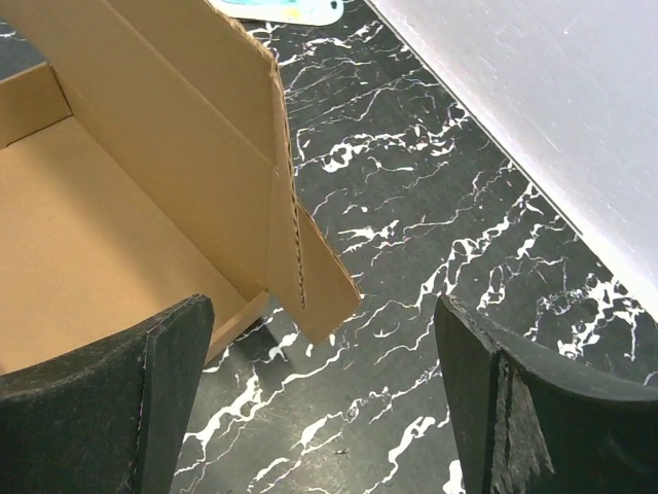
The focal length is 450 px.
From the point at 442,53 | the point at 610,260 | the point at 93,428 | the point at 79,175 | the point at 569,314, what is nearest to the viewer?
the point at 93,428

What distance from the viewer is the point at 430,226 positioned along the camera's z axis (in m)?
0.453

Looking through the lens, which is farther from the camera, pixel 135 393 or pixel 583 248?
pixel 583 248

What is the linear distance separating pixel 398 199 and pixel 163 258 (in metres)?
0.232

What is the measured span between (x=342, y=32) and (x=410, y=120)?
0.460 ft

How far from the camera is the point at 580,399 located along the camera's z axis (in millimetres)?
59

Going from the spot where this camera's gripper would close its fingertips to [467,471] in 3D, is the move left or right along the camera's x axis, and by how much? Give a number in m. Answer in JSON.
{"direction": "right", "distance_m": 0.038}

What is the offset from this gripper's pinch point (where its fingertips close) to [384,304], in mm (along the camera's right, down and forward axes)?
(54, 33, 260)

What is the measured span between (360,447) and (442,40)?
1.516 feet

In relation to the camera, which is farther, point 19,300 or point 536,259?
point 536,259

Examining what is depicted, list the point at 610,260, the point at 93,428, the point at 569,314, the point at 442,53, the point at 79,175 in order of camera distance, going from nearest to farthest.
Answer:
the point at 93,428, the point at 79,175, the point at 569,314, the point at 610,260, the point at 442,53

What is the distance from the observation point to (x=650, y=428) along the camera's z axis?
46 millimetres

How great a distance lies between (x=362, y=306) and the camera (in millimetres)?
403

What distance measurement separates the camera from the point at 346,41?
529 mm

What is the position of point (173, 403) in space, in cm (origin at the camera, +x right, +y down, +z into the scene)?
(-4.0, 4.0, 11.5)

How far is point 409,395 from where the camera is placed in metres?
0.381

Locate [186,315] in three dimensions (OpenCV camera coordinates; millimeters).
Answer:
(-40, 19, 125)

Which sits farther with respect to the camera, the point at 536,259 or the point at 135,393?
the point at 536,259

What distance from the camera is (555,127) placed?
476mm

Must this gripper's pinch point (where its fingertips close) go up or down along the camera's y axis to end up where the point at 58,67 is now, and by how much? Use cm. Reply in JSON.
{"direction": "up", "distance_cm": 15.5}

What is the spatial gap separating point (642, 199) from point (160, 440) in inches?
19.76

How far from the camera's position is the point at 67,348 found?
34.0 centimetres

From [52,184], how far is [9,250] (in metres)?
0.065

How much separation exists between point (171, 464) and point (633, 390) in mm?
106

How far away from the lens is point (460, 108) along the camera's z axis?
52.8 cm

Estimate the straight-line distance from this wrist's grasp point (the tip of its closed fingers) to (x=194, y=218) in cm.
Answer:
21.3

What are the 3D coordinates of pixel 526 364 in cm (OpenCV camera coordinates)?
(3.7, 2.2, 8.2)
